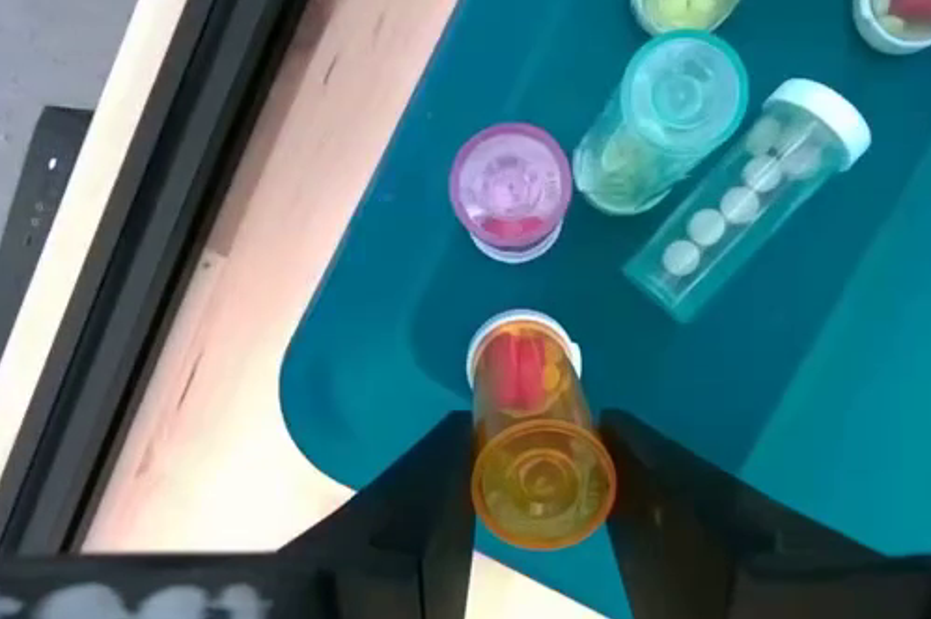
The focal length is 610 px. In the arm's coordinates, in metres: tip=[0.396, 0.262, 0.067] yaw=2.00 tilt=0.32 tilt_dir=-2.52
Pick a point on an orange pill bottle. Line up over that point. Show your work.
Orange pill bottle: at (536, 440)
Spot straight below the gripper: (545, 440)
Gap right in the picture ≈ -0.001 m
Gap up in the picture ≈ 0.005 m
Picture right, in the arm's axes = (cos(yaw), sin(yaw)) = (cos(2.00), sin(2.00)) = (-0.416, 0.909)
Picture up, in the arm's axes = (-sin(yaw), cos(yaw)) = (-0.909, -0.416)
Move = gap right * picture right + gap up * picture up = -0.001 * (-0.416, 0.909) + 0.005 * (-0.909, -0.416) = (-0.004, -0.003) m
New position = tip + move = (0.396, 0.262) + (-0.004, -0.003) = (0.392, 0.259) m
Distance to move = sqrt((-0.004)^2 + (-0.003)^2) = 0.005 m
Already lined up (within 0.02 m)? 0.005 < 0.02, so yes
